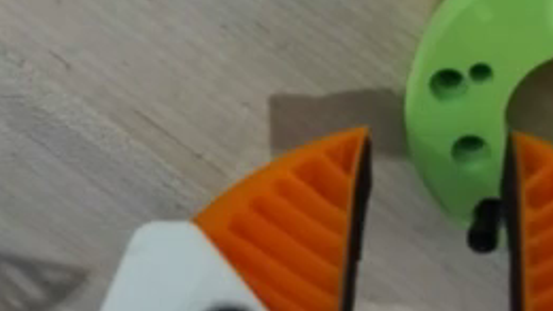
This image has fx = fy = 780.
The distance between the camera and the spot at pixel (7,246) comes out to 0.275 m.
Looking at the spot at pixel (466,82) and the spot at pixel (18,290), what sits nearer the lens is the spot at pixel (466,82).
The real-world distance between the spot at pixel (18,290) and the spot at pixel (186,24) is approximately 0.117 m.
